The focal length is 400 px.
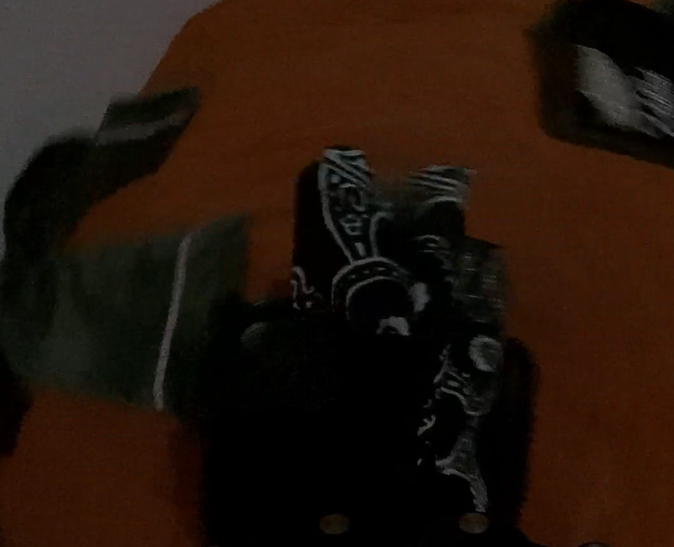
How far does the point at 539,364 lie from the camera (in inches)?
9.13

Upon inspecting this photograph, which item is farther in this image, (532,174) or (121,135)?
(121,135)

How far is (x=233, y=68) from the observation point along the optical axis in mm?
591

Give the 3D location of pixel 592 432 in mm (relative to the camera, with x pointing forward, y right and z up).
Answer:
(197, 160, -97)

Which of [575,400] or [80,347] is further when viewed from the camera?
[80,347]

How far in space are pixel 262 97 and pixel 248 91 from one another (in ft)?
0.138

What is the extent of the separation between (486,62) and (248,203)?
30.9 centimetres

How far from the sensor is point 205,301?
1.104 ft

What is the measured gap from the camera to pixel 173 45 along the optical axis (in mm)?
803

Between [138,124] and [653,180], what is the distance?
27.02 inches

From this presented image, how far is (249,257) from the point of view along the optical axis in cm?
36.4

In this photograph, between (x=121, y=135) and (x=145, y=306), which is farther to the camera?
(x=121, y=135)

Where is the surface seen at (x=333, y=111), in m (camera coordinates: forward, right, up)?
(0.429, -0.010, 0.186)

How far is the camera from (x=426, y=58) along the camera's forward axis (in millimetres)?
428

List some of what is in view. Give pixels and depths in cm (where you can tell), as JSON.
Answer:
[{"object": "garment", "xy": [366, 270]}, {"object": "table", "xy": [660, 359], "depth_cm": 19.9}]

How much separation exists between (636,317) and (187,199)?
468 mm

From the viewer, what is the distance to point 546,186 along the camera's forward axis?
292mm

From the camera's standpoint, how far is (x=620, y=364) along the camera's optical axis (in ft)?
0.687
